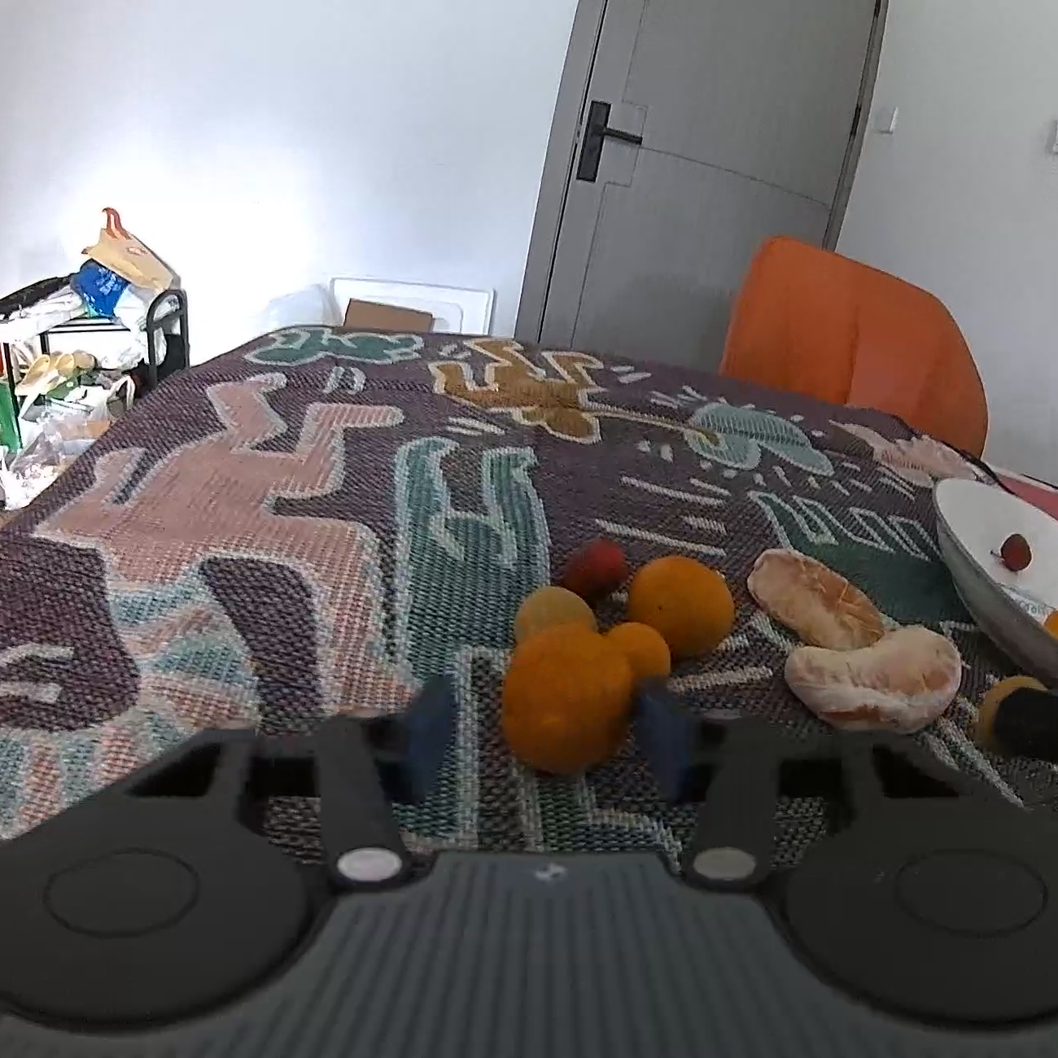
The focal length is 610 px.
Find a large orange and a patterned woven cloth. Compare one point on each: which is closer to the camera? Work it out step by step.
Large orange: pixel (566, 692), depth ≈ 14.5 cm
Patterned woven cloth: pixel (321, 523), depth ≈ 23.0 cm
Compare the depths: 14.5 < 23.0
Closer to the camera: large orange
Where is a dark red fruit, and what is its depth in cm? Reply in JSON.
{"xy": [1013, 553], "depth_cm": 31.2}
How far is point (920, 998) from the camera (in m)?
0.034
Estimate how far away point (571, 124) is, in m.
1.293
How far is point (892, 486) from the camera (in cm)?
38.2
